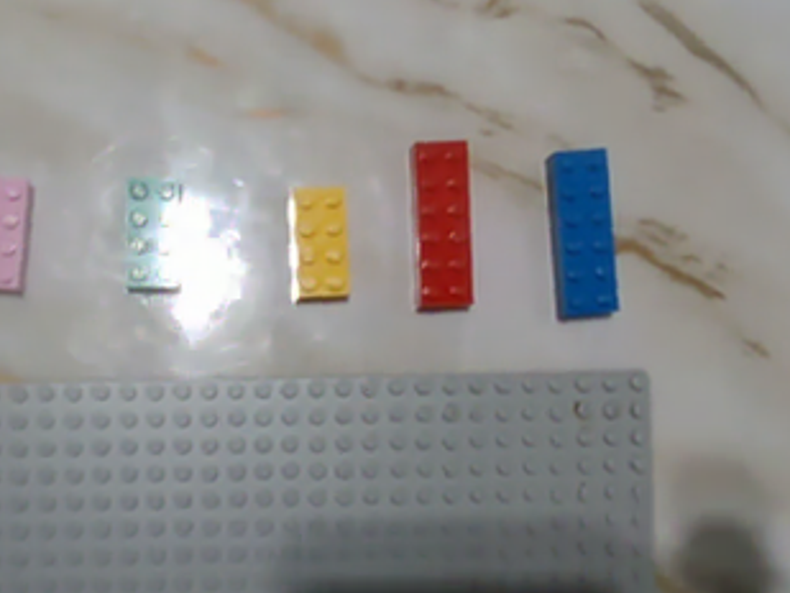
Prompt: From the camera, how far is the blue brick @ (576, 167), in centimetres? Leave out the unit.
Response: 33.9

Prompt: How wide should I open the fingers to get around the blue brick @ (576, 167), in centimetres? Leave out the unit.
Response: 1.8

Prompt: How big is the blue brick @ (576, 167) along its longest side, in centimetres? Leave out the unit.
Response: 4.8

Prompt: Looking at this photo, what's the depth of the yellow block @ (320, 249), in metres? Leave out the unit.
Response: 0.338

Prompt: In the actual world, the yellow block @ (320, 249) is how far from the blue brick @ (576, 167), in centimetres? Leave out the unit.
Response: 7.9

